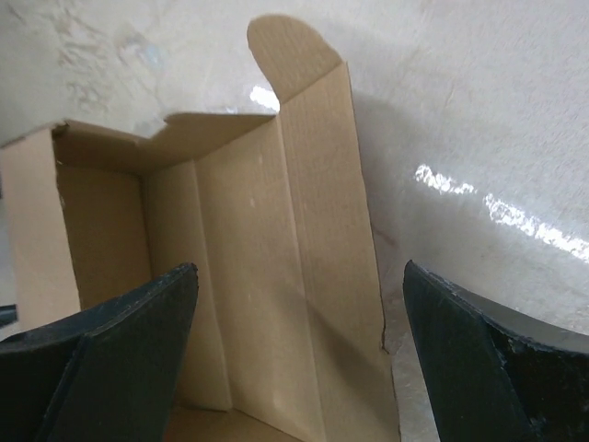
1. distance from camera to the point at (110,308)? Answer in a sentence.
It's roughly 0.093 m from the lens.
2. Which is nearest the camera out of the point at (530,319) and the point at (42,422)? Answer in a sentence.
The point at (42,422) sits closer.
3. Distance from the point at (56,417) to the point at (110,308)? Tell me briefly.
Best guess: 0.031 m.
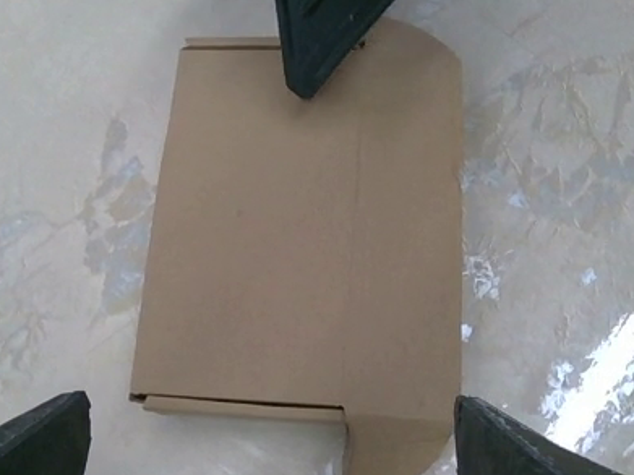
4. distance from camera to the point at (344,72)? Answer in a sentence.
It's roughly 0.311 m from the lens.
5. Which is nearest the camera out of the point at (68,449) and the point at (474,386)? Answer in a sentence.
The point at (68,449) sits closer.
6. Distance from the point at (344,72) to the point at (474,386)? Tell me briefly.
Best guess: 0.164 m.
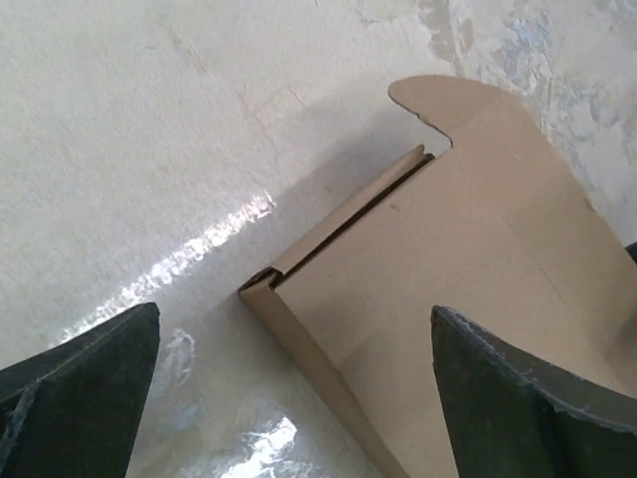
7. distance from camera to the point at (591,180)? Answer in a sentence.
It's roughly 0.334 m from the lens.
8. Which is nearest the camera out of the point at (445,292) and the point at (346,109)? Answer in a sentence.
The point at (445,292) sits closer.
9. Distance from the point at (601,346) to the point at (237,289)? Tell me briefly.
Best guess: 0.156 m.
